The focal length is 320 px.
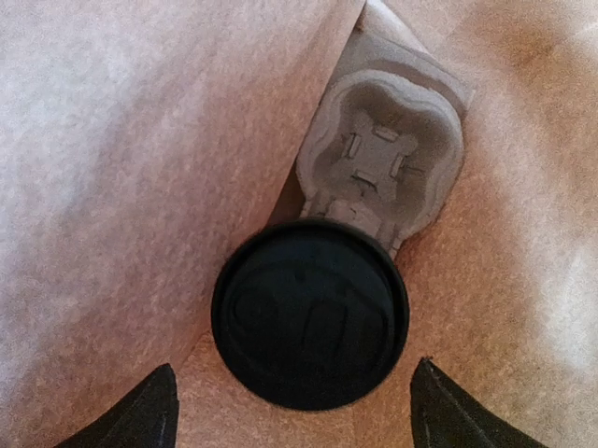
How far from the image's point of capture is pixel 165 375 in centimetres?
8.6

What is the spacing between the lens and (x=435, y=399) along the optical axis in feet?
0.245

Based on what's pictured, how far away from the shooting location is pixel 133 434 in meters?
0.061

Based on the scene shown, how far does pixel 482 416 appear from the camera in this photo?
5.8 centimetres

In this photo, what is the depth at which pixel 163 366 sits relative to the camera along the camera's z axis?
88 mm

